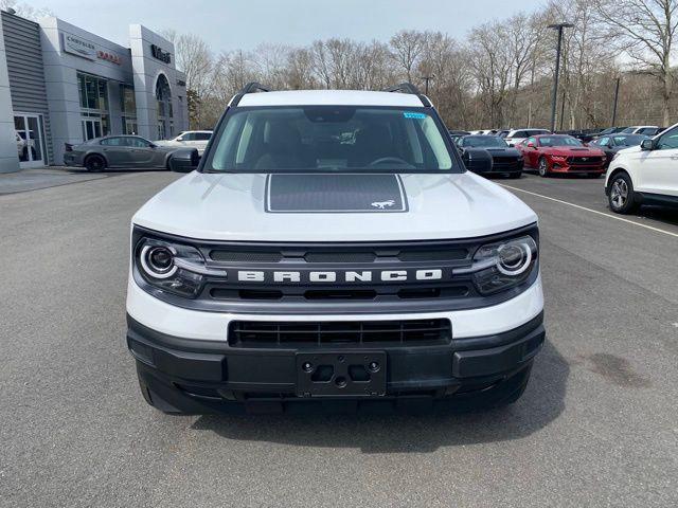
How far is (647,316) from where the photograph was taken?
15.7 feet

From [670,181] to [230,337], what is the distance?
9.18 metres

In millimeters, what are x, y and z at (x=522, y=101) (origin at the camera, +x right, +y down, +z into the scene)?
(23866, -19877, 71375)

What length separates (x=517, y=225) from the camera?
8.28 feet

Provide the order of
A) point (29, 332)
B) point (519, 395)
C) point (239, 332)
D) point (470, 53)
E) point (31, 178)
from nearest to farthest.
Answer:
point (239, 332), point (519, 395), point (29, 332), point (31, 178), point (470, 53)

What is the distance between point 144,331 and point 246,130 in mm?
1874

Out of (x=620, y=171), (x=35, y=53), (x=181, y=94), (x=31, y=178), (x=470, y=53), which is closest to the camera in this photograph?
(x=620, y=171)

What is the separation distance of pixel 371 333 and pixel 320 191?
873mm

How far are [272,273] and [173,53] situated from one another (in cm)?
4340

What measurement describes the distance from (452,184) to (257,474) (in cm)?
185

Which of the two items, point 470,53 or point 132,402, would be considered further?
point 470,53

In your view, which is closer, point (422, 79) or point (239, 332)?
point (239, 332)

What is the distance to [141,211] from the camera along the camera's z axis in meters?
2.69

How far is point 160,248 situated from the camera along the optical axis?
8.07 feet

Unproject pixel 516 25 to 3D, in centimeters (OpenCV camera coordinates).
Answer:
(2149, -2764, 6656)

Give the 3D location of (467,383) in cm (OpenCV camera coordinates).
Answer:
(56, 57, 240)

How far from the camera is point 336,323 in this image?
2295mm

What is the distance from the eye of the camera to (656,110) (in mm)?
61750

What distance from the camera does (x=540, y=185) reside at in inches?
662

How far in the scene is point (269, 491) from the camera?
2443 mm

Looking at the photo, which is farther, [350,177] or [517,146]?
[517,146]

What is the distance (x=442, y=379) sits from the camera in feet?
7.74

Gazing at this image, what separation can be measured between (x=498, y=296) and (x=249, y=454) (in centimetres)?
143
